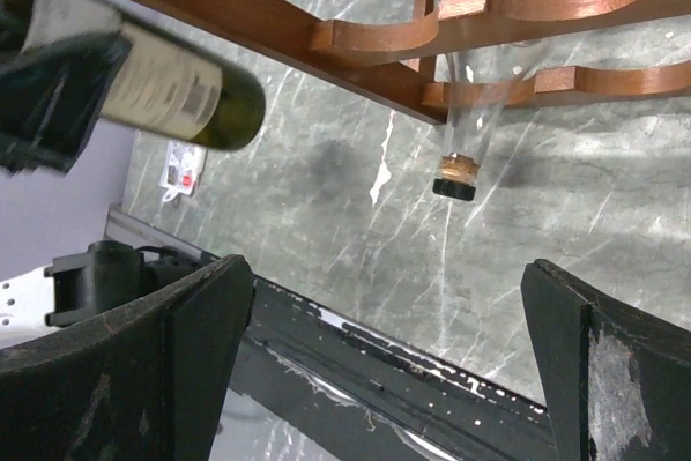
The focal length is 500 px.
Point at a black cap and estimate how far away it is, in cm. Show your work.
Pixel: (452, 188)
Edge pixels: (434, 184), (474, 194)
Span in pixels = √((474 − 434)² + (194 − 184)²) = 41 px
True span ≈ 2.7 cm
Depth = focal length × true span ÷ span in pixels = 500 × 2.7 ÷ 41 = 32.9 cm
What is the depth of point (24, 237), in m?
0.695
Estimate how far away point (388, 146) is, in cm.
44.0
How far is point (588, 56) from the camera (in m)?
0.338
